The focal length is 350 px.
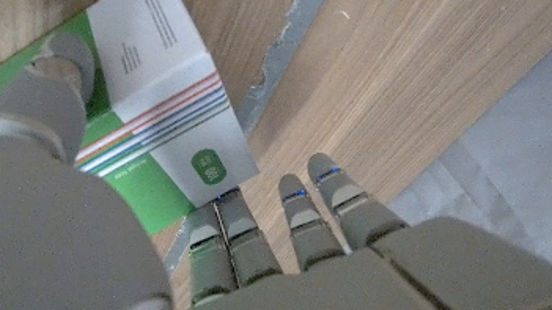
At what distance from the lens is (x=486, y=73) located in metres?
0.330

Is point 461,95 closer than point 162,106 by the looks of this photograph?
No

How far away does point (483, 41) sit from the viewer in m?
0.296

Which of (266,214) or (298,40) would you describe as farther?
(266,214)

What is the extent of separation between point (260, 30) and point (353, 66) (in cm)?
8.1

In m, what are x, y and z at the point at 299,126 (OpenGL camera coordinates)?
(0.015, 0.018, -0.263)

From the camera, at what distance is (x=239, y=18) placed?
0.588 feet

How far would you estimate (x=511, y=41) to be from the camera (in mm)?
314

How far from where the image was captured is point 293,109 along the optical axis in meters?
0.247

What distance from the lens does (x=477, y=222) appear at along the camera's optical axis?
14.91 inches

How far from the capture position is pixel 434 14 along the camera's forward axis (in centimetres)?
25.0

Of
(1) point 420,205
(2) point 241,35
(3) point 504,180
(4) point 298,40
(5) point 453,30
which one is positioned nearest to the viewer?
(2) point 241,35

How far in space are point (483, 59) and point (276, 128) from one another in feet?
0.585

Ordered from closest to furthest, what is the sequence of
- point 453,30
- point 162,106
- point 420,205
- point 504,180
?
point 162,106
point 453,30
point 504,180
point 420,205

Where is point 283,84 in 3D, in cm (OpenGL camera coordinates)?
(0.3, 4.0, -22.5)

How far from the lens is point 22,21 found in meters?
0.130

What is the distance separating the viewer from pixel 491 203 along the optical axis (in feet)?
1.220

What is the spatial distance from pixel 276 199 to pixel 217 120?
206mm

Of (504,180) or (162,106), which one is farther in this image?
(504,180)

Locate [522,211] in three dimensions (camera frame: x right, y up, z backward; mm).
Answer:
(215, -49, -351)

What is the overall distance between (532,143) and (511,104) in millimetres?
39
